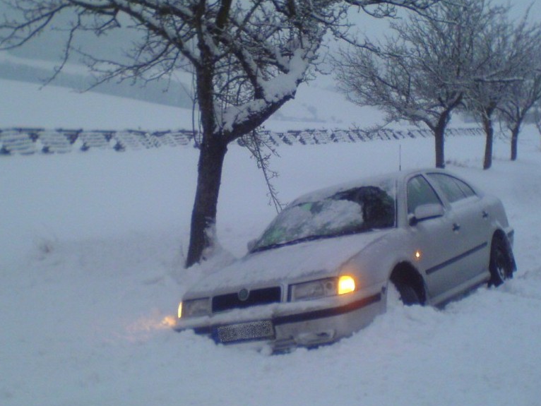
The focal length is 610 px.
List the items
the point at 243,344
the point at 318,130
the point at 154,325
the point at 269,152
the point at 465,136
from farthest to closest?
the point at 465,136, the point at 318,130, the point at 269,152, the point at 154,325, the point at 243,344

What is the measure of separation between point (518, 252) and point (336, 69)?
18.8 ft

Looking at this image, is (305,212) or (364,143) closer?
(305,212)

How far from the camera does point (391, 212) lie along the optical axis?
5566mm

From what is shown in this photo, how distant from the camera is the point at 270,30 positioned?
7458 mm

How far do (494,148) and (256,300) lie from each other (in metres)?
31.4

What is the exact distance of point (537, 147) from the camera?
40544 millimetres

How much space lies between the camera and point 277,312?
14.6 ft

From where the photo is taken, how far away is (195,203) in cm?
781

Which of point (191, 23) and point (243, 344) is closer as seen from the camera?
point (243, 344)

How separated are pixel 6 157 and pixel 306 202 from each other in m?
16.1

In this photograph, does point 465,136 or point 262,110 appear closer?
point 262,110

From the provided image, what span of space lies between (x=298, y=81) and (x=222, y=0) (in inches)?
52.0

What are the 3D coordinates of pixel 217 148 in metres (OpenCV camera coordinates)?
(-0.66, -0.67, 7.55)

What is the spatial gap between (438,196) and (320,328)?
2708mm

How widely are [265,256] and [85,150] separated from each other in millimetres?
18986

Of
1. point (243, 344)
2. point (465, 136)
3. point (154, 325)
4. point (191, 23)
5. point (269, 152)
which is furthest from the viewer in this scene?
point (465, 136)

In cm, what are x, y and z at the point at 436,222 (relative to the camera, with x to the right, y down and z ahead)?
(161, 19, 587)

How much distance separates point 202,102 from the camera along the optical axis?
740cm

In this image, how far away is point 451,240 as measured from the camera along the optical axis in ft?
19.5

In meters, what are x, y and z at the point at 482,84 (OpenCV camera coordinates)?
(5.68, -3.17, 16.38)

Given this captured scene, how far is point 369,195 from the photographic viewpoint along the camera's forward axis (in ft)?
19.6

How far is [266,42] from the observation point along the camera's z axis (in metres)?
7.42
